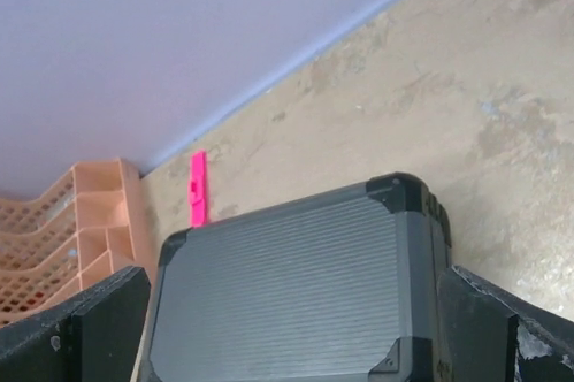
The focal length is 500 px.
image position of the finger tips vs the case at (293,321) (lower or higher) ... higher
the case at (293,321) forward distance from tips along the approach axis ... 13.7 cm
